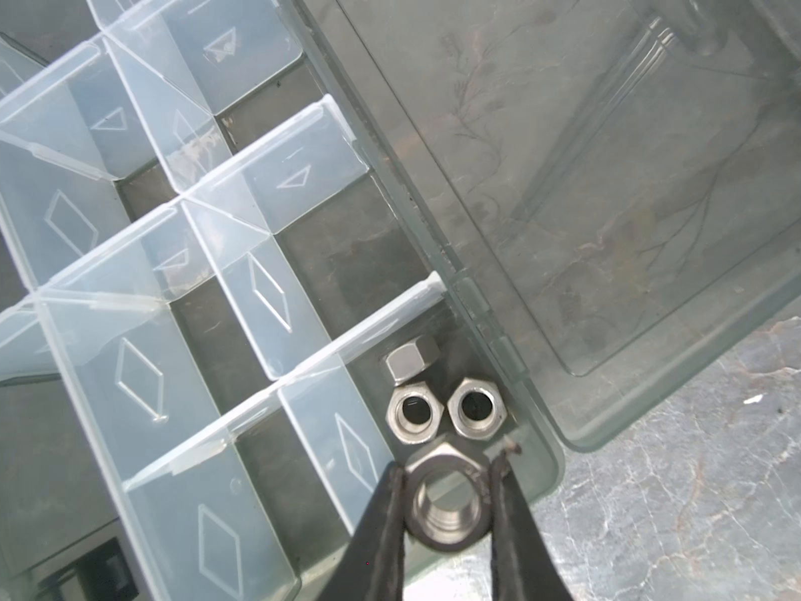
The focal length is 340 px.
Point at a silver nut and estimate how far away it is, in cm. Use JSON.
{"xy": [475, 403], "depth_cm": 15.4}
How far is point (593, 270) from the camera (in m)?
0.16
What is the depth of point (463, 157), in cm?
17.4
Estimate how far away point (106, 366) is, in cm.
12.9
